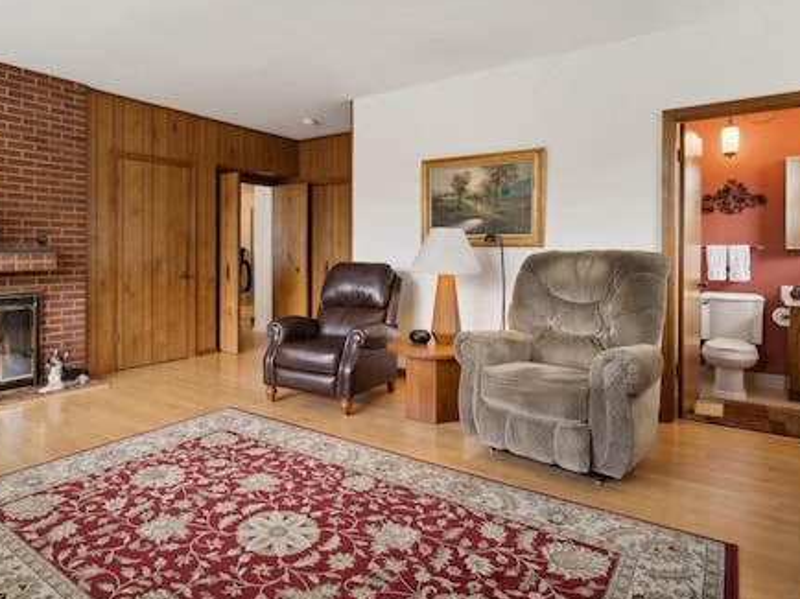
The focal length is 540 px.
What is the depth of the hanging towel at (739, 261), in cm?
448.8
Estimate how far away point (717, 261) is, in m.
4.578
